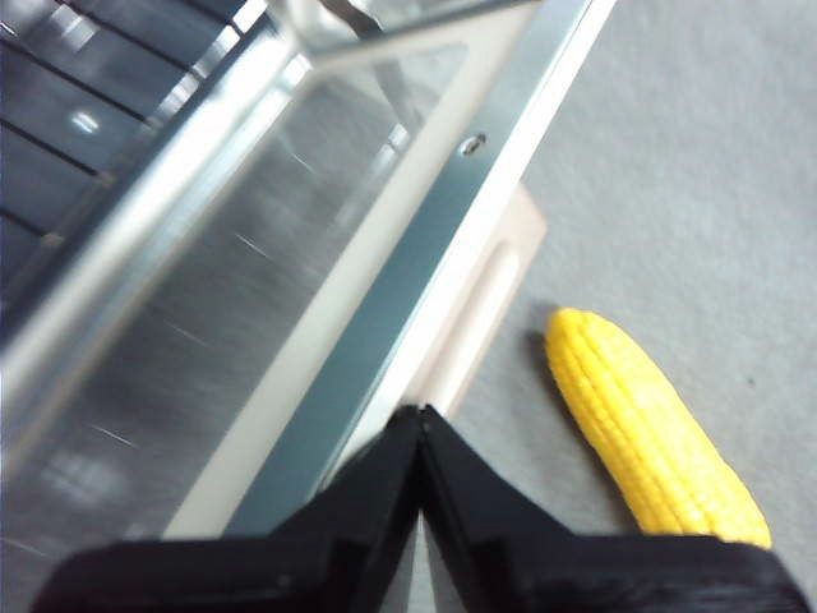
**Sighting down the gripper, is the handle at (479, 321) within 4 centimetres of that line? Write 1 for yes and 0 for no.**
1

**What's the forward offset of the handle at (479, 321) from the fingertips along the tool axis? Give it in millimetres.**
33 millimetres.

